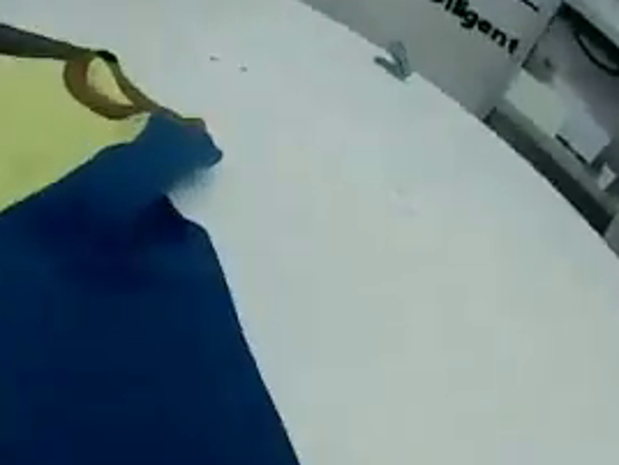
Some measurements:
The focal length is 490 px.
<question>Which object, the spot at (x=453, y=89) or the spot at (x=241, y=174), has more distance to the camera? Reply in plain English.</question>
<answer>The spot at (x=453, y=89).</answer>
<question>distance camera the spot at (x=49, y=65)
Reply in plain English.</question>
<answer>33.8 centimeters, roughly.</answer>
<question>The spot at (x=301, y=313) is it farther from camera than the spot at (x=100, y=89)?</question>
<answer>No</answer>
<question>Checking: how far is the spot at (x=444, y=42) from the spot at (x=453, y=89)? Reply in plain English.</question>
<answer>Somewhere around 25.5 centimeters.</answer>
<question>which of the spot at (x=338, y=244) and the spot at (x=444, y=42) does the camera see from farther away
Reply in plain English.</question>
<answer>The spot at (x=444, y=42), it's more distant.</answer>
